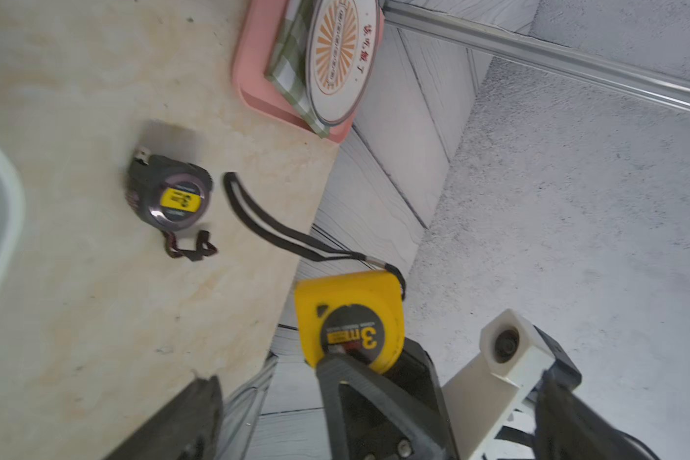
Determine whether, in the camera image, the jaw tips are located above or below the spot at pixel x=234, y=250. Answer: Below
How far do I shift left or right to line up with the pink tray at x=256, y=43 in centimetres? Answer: Left: 10.9 cm
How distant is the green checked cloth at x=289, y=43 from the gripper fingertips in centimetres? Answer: 35.0 cm
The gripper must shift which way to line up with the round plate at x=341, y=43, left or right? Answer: Left
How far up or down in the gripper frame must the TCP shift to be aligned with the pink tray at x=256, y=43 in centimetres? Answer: Up: 7.2 cm
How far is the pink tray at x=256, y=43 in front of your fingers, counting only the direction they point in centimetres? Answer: 30.2 cm
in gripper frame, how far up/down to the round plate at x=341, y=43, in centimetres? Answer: Up: 6.6 cm
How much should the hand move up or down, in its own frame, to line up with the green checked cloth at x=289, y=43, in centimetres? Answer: Up: 7.1 cm
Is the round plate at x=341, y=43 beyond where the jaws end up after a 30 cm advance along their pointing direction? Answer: Yes
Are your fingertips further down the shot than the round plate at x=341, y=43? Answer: Yes
